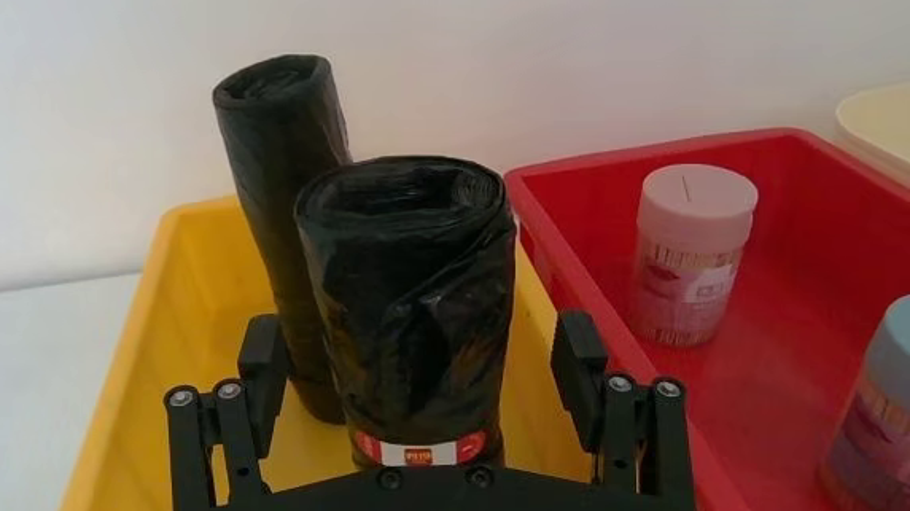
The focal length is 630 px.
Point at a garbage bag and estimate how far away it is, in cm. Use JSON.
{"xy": [411, 279], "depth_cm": 13.4}
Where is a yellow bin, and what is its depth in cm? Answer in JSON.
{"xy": [131, 405], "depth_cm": 25.0}
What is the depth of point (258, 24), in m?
0.376
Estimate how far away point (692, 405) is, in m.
0.312
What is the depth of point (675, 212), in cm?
29.9
